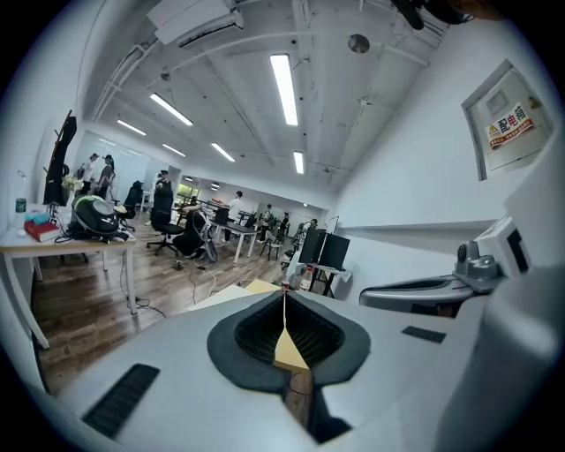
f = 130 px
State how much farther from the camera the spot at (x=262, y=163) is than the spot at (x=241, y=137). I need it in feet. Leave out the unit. 4.0
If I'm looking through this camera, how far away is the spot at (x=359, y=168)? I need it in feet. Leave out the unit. 8.9
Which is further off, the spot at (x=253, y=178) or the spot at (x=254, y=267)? spot at (x=253, y=178)
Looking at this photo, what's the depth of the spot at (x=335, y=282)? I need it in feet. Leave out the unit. 8.4
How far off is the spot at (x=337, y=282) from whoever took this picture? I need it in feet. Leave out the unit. 8.2
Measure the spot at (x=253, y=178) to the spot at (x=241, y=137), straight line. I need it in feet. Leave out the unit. 5.3
